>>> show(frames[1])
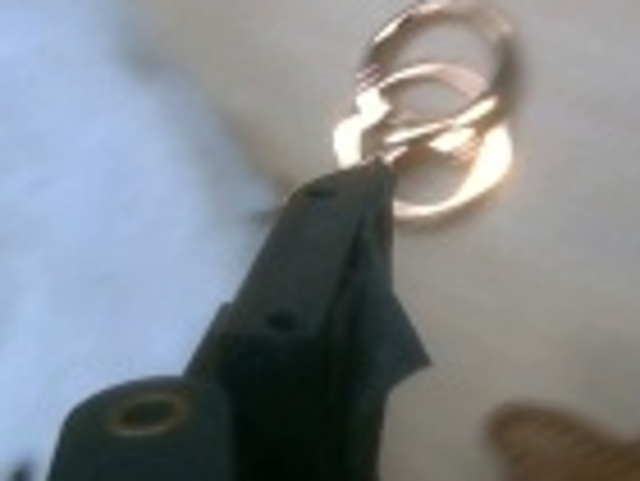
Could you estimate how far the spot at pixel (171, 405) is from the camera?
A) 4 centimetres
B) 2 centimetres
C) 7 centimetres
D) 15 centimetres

C

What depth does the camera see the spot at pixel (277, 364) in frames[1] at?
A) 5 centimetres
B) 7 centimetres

B

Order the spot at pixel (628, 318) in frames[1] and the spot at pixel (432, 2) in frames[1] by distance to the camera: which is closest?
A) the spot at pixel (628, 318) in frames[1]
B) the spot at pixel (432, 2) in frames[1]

A

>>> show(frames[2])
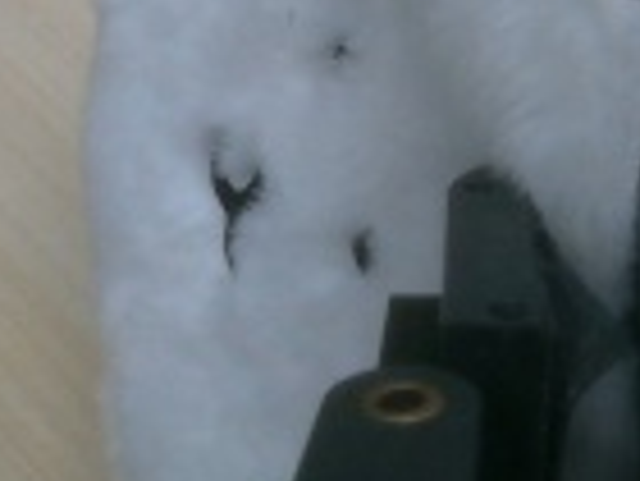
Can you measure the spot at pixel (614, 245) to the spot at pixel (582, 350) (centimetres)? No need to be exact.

1 centimetre

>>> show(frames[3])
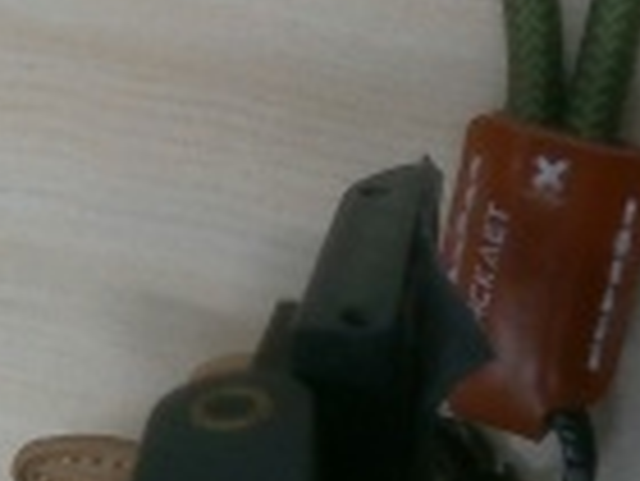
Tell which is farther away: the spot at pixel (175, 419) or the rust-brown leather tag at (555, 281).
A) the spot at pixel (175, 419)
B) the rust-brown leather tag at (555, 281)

B

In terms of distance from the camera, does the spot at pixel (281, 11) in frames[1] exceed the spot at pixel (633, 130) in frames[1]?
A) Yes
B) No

A

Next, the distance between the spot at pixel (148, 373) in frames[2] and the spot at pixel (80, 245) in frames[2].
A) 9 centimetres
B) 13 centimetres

A

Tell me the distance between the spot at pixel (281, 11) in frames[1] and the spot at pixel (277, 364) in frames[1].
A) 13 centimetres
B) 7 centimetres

A

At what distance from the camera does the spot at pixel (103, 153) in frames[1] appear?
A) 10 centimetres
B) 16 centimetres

B

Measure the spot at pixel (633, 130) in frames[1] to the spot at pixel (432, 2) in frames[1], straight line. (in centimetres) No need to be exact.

5 centimetres

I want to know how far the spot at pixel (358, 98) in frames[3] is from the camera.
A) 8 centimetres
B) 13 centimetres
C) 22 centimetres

B

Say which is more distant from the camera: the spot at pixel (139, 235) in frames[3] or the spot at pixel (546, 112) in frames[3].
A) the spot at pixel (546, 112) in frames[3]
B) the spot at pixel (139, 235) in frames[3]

B

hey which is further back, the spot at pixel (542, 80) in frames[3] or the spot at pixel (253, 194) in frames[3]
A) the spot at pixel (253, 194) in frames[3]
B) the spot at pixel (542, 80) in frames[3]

A

